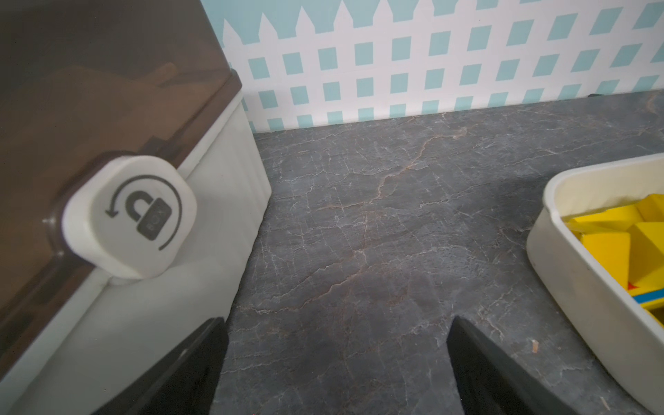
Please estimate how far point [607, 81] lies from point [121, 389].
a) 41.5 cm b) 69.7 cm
b

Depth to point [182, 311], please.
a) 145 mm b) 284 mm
a

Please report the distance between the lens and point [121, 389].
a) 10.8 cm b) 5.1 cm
a

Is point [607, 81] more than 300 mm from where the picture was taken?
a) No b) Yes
b

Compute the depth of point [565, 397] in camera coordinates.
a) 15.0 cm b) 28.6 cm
a

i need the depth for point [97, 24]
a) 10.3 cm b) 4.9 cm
a

